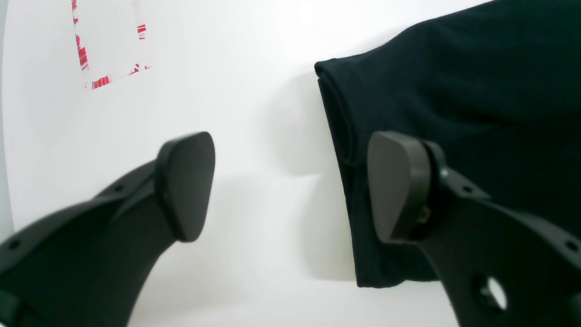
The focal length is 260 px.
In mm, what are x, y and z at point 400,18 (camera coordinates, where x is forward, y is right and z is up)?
(179, 78, 103)

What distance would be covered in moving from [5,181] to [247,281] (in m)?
0.333

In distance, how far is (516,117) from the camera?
0.153m

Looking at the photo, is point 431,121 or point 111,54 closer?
point 431,121

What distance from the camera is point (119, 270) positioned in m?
0.067

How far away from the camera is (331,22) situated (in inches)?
7.59

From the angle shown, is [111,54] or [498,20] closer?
[498,20]

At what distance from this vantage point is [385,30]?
181 mm

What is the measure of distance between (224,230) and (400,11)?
21.5 centimetres

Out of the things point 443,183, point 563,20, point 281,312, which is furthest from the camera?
point 281,312

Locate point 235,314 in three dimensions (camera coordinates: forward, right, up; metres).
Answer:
(0.213, -0.045, -0.125)

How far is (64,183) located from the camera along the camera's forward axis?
0.911 ft

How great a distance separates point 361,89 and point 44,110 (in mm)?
344

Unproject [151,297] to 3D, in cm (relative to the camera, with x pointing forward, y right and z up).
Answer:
(24.0, -12.9, -12.4)

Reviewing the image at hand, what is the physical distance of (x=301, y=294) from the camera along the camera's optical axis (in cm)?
19.6

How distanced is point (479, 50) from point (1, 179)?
0.501 m

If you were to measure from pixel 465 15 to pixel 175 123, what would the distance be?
234 millimetres

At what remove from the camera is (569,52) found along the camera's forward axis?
14.2cm

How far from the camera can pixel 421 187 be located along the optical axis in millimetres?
72

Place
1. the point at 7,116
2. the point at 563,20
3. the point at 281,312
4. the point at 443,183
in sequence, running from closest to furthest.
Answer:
the point at 443,183, the point at 563,20, the point at 281,312, the point at 7,116

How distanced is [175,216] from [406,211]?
0.071m

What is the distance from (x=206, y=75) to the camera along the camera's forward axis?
22.5 centimetres

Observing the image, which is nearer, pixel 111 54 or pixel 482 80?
pixel 482 80
